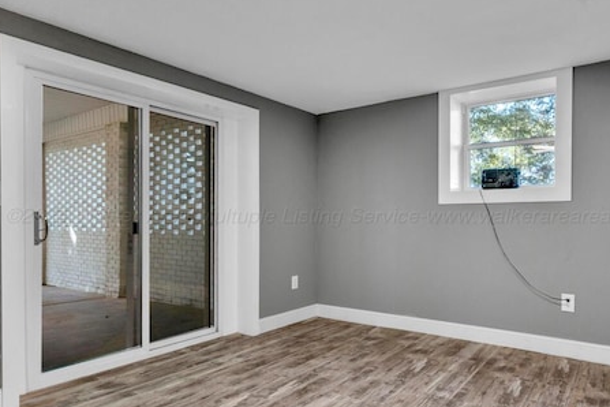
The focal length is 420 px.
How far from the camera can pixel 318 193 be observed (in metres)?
4.71

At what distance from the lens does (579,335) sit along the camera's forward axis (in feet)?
9.70

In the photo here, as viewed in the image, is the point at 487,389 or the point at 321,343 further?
the point at 321,343

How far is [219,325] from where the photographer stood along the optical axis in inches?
156

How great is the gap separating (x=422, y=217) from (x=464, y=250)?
52 cm

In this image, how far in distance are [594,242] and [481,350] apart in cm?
123

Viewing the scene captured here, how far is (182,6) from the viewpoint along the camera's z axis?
7.93ft

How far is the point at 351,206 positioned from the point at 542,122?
199 centimetres

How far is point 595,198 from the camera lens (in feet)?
9.61

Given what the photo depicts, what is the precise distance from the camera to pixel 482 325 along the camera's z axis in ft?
11.4

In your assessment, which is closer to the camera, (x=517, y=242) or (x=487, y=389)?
(x=487, y=389)

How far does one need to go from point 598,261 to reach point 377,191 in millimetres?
2057

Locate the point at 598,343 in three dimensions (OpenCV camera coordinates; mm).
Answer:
(2202, 1050, 2864)

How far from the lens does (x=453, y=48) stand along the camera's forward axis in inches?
111

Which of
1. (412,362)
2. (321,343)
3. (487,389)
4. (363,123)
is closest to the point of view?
(487,389)

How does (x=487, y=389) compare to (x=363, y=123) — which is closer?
(x=487, y=389)

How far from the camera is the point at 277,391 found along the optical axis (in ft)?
8.61

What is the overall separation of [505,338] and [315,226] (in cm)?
226

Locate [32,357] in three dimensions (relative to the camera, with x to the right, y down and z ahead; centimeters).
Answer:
(-168, 96, 277)

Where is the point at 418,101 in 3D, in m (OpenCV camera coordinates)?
(1.11, -0.98, 3.97)

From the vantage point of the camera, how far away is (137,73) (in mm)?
3139

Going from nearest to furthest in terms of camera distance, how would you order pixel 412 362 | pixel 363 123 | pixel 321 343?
pixel 412 362, pixel 321 343, pixel 363 123

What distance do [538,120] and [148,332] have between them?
12.0 ft
